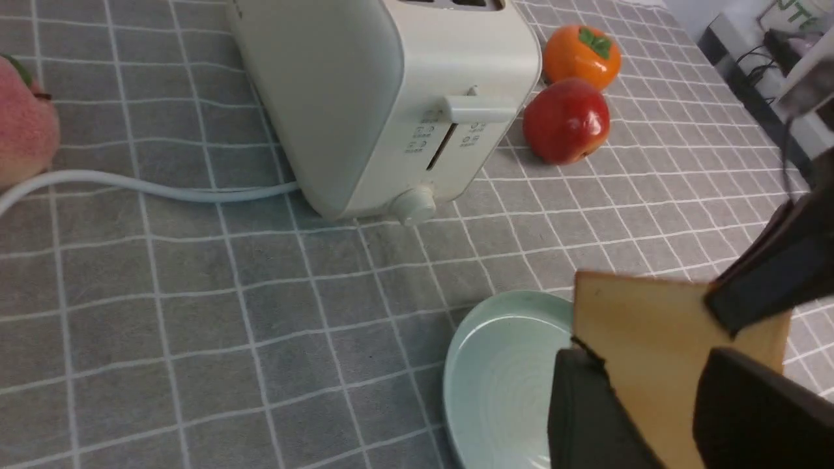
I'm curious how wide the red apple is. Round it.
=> 3 inches
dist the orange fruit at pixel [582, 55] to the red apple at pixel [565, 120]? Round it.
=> 5 inches
